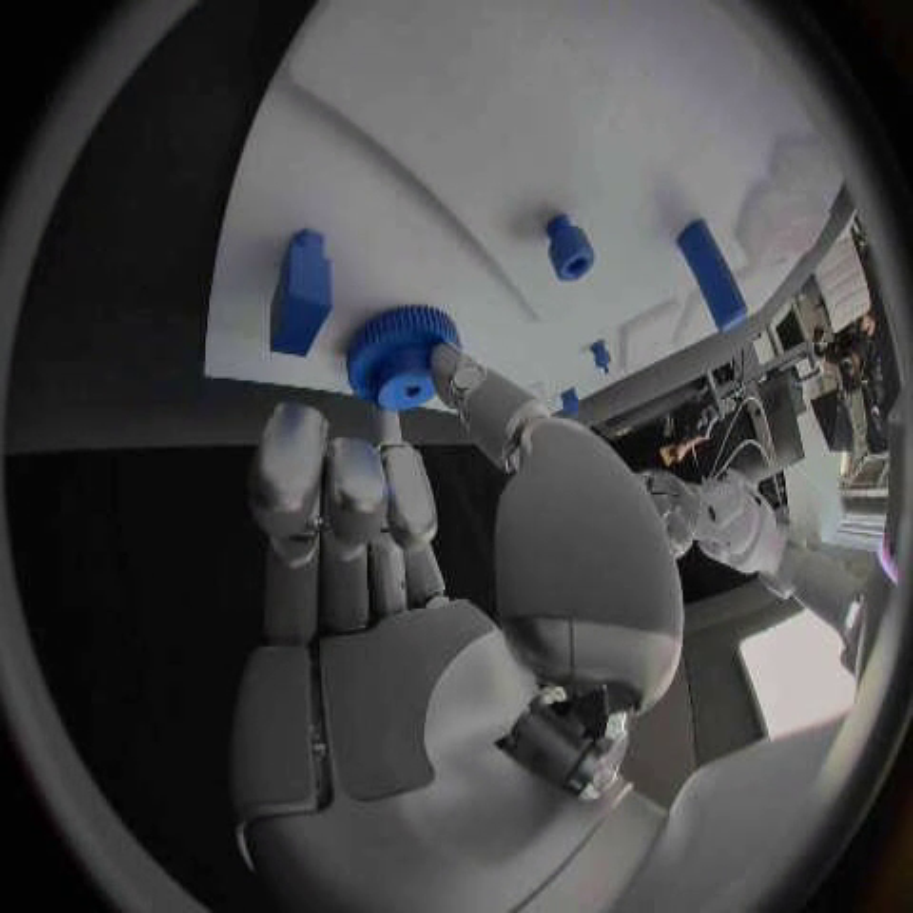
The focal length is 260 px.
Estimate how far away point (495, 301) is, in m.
0.12
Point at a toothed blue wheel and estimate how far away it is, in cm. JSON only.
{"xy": [388, 360], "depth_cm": 11.8}
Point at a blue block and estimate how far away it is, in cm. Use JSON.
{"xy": [303, 299], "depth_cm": 5.7}
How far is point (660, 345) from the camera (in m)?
0.21
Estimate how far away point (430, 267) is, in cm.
9.2
